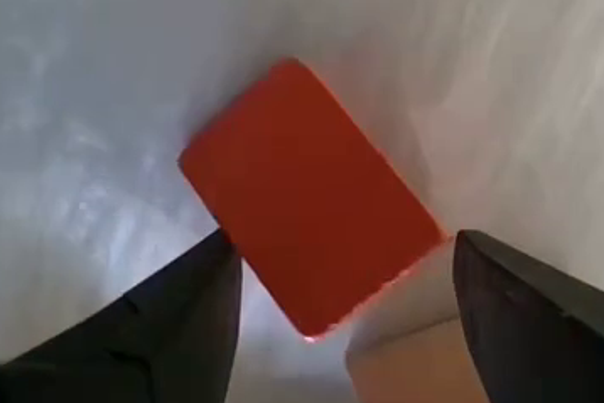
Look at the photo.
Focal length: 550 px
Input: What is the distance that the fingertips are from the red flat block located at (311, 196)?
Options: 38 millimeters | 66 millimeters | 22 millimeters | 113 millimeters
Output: 22 millimeters
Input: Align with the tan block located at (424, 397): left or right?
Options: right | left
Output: right
